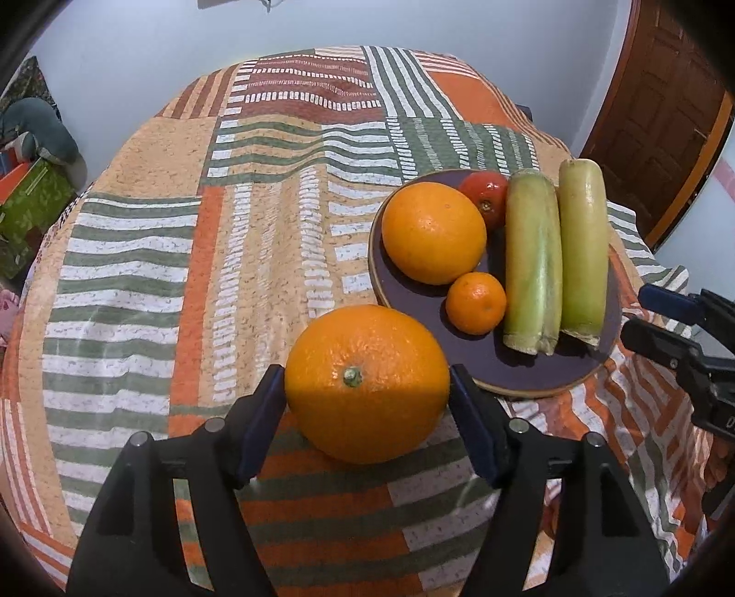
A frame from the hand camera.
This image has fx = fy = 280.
distance from camera to the large orange at <366, 384> (meters)?
0.091
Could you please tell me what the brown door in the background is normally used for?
Entering and leaving a room
quick q: the striped patchwork cloth at <230, 230> farther from cam than the red tomato at <485, 198>?
yes
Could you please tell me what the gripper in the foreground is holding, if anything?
The gripper is holding a round orange fruit with a green stem end.
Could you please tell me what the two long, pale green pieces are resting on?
A dark round plate
Along the viewing direction, how far away is the small mandarin at <476, 303> (meters)?
0.138
the depth at pixel <423, 357> (meters)?
0.099
